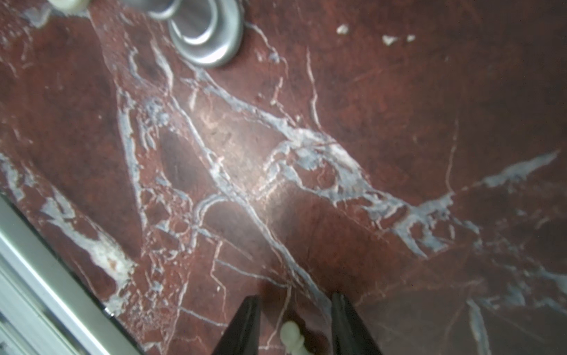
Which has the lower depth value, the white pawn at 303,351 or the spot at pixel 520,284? spot at pixel 520,284
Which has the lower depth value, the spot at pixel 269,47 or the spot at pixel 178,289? spot at pixel 269,47
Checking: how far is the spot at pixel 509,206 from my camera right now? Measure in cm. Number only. 7.6
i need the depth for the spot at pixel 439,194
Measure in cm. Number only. 8.0
